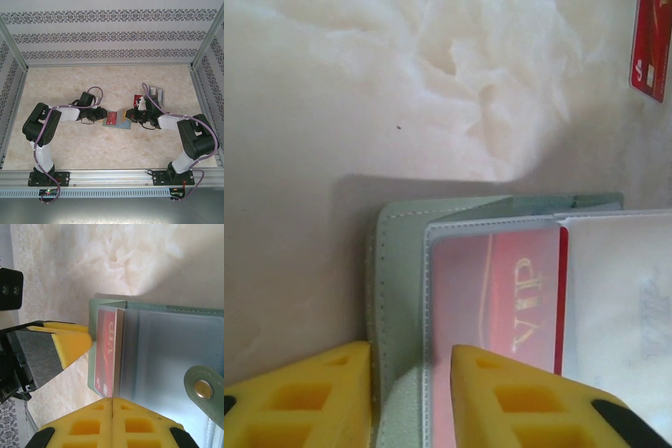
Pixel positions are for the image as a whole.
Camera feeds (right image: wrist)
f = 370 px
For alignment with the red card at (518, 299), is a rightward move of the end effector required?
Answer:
yes
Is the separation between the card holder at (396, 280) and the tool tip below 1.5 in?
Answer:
yes
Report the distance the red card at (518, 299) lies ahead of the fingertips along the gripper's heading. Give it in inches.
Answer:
1.1 in
